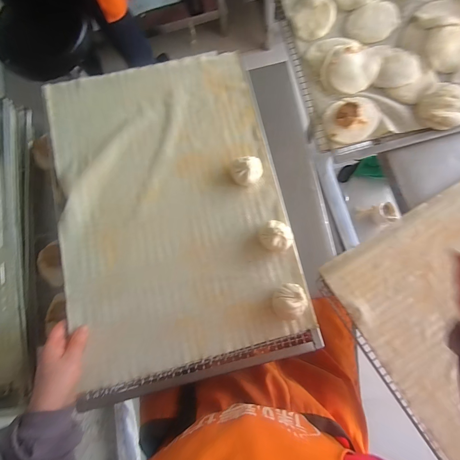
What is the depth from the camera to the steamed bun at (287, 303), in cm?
41.4
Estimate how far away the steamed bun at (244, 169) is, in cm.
46.5
